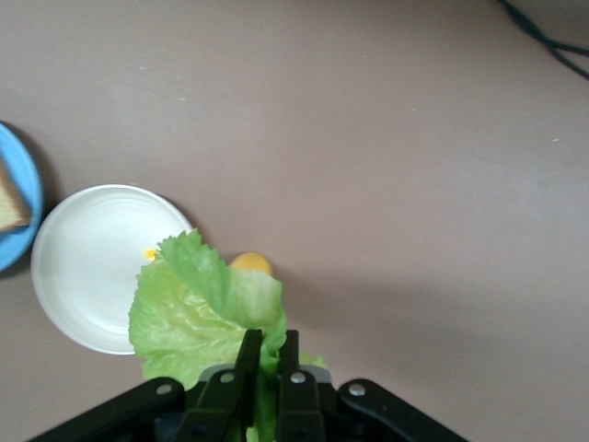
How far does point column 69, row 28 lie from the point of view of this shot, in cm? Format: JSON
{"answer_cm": 40.1}
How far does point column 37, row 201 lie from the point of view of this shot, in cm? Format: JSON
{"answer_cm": 40.6}
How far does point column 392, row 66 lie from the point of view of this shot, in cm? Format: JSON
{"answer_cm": 39.4}
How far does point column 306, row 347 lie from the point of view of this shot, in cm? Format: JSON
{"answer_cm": 43.0}
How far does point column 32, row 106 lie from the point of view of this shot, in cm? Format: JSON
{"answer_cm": 41.2}
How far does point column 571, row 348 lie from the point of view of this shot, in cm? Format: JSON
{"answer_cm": 42.0}
